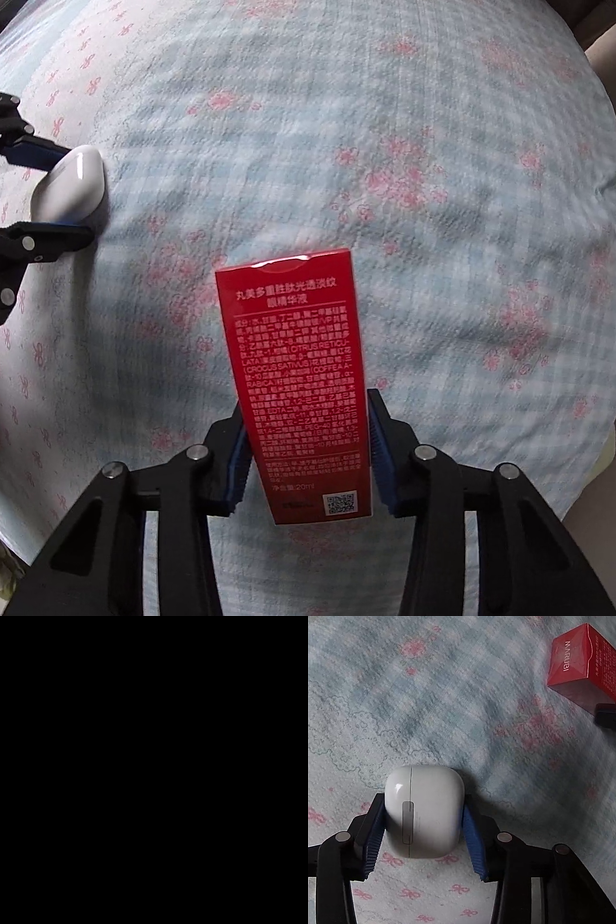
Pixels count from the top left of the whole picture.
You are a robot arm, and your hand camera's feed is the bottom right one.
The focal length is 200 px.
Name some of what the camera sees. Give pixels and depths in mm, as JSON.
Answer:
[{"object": "white earbud case", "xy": [424, 811], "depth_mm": 104}]

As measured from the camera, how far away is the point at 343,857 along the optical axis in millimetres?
65

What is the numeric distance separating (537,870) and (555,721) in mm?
96

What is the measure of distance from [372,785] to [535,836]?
0.118 meters

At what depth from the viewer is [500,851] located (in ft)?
0.261

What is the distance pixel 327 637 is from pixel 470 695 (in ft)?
0.323

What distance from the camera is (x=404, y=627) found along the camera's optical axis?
9.4 centimetres

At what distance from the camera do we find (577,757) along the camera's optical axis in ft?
0.438

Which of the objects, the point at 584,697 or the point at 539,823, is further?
the point at 539,823

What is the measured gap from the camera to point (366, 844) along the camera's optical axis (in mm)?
72

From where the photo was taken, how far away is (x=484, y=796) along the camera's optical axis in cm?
12.5

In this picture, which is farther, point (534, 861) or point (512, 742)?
point (512, 742)

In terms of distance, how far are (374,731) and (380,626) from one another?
0.218 ft

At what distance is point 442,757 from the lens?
113mm

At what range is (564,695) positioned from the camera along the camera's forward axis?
0.124 metres

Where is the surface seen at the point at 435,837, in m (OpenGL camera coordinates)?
(-0.013, -0.038, -0.108)

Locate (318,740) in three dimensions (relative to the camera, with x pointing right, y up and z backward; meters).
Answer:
(-0.083, 0.016, -0.094)

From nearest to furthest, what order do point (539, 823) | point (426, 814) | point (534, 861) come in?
point (534, 861)
point (426, 814)
point (539, 823)
